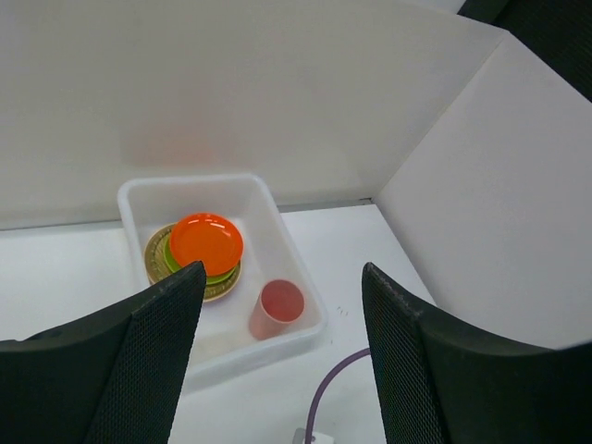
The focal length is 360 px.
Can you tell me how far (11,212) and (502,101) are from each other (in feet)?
3.356

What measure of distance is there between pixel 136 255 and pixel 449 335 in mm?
624

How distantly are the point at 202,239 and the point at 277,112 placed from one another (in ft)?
1.010

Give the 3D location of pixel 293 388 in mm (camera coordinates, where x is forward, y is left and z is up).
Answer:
(704, 4, -318)

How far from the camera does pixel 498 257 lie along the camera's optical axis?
2.767ft

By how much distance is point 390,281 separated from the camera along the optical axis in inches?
4.46

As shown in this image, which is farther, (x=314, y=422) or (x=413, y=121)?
(x=413, y=121)

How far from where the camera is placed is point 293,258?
73.8 centimetres

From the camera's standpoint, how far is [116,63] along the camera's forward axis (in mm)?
518

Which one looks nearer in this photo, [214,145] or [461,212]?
[214,145]

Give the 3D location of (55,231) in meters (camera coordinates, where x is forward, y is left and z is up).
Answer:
(0.720, 0.482, -0.013)

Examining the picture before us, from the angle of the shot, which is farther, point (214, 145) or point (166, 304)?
point (214, 145)

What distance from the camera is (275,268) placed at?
2.599ft

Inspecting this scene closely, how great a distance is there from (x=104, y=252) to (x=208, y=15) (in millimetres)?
491

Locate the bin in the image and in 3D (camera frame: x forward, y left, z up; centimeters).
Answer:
(193, 179), at (76.5, 21.5, 9.6)

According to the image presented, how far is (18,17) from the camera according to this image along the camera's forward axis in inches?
16.99

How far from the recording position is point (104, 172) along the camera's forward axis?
67.3 centimetres

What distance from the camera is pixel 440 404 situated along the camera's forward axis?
66mm
